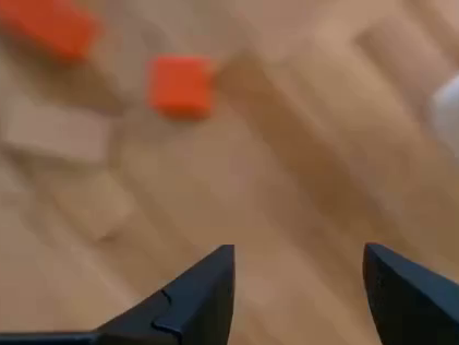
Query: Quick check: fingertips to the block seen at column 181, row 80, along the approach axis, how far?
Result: 11.9 centimetres.
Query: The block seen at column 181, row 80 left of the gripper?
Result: Yep.
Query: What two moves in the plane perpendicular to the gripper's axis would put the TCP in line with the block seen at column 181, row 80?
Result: Left 6.2 centimetres, up 4.7 centimetres.
